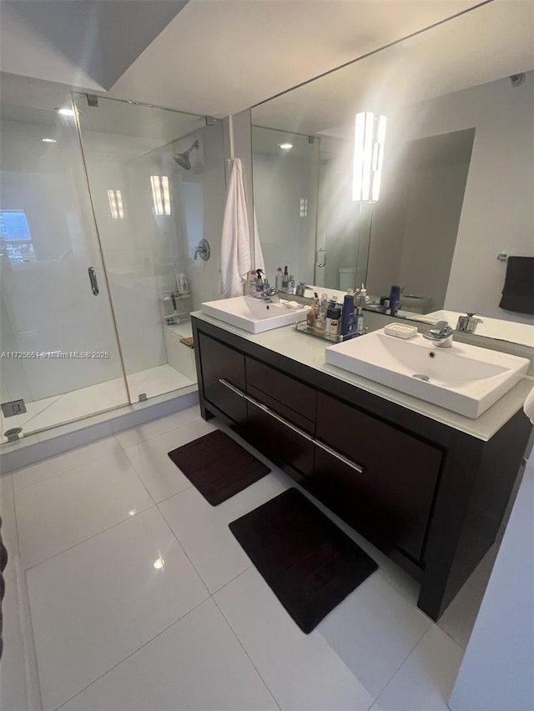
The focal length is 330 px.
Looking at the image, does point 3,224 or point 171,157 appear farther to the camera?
point 171,157

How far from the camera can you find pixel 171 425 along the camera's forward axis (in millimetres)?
2494

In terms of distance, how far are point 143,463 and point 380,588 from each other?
4.88 feet

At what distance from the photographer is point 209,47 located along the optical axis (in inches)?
54.2

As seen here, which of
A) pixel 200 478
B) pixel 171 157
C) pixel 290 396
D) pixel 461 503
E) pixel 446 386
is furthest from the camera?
pixel 171 157

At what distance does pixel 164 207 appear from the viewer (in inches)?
119

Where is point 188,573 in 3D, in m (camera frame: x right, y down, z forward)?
(-0.34, 0.95, 1.43)

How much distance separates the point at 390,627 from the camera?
4.06ft

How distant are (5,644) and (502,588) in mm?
1374

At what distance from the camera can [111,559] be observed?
1501 mm

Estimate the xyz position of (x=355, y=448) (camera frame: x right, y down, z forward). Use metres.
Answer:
(0.36, 0.38, 1.34)

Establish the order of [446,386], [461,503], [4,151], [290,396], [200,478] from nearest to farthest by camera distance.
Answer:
[461,503] < [446,386] < [290,396] < [200,478] < [4,151]

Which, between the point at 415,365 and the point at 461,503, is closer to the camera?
the point at 461,503

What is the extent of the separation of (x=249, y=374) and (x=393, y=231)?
1.05 m

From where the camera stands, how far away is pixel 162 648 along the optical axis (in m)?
1.19

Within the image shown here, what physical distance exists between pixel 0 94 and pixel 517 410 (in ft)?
9.94

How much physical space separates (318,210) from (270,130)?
673 mm

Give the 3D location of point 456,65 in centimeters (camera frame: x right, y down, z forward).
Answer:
(76, -116, 132)

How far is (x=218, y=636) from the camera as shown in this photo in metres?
1.22

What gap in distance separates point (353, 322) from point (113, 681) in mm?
1672

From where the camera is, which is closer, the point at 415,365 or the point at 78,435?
the point at 415,365

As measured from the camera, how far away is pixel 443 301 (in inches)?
58.9

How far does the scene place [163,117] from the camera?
235 centimetres
